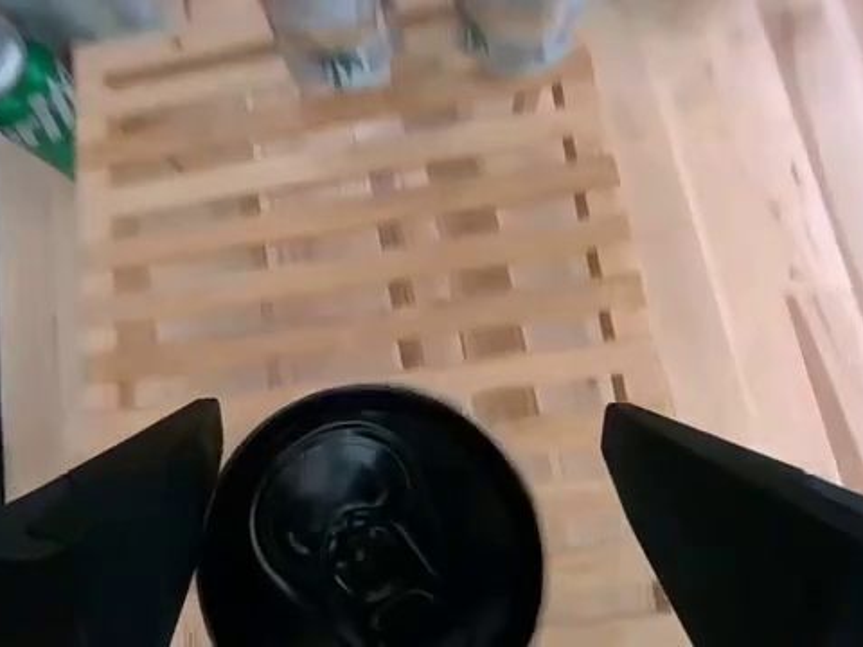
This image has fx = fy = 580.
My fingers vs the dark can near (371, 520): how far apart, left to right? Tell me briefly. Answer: About 11 millimeters to the left.
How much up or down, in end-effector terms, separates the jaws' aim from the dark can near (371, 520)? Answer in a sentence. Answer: Nudge it 8 millimeters down.
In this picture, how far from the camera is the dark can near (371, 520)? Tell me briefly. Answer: 95 millimeters from the camera.
